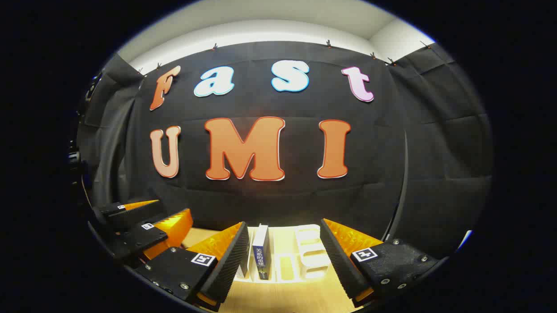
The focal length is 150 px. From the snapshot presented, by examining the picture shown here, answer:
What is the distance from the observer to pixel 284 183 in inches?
23.36

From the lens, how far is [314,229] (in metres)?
0.458

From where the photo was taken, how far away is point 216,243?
0.296 ft

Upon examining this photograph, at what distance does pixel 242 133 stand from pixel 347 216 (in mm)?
723

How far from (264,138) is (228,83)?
35.9 cm

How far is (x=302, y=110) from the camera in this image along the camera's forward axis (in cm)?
57.3

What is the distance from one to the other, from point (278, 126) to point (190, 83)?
21.37 inches

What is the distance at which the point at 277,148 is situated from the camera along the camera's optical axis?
1.857 ft

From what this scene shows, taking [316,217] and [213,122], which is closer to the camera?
[213,122]

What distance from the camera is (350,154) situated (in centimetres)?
59.8

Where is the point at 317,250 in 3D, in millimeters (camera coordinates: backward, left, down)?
(-346, -126, 338)

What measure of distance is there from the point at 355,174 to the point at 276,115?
0.483m

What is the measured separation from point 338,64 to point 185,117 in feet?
2.833

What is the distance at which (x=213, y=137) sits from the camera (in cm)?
54.7

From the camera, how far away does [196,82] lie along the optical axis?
0.543m

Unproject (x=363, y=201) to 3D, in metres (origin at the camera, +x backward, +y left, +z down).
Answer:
(-0.646, -0.465, 0.276)

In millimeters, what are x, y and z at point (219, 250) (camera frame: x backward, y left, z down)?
(-80, 46, 82)

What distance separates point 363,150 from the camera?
0.604 m

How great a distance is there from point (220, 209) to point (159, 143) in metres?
0.496

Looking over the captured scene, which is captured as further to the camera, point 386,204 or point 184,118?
point 386,204

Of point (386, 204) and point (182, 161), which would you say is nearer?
point (182, 161)
